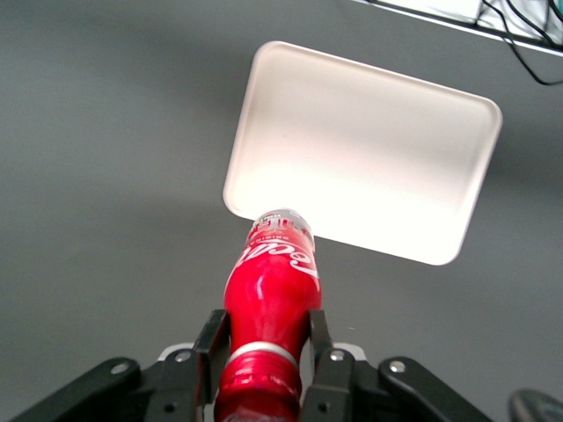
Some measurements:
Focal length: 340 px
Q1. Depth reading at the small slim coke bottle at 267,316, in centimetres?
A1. 13.1 cm

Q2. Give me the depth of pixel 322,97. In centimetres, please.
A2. 51.2 cm

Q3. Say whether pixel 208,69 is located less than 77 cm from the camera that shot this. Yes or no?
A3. yes

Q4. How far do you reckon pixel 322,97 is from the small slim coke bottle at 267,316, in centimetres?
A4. 44.1 cm

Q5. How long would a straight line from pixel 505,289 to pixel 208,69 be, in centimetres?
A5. 59.4 cm

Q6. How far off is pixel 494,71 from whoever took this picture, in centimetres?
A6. 50.8 cm

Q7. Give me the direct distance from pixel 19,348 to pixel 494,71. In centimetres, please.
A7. 88.9 cm

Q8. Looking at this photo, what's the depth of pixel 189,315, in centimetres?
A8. 56.2 cm

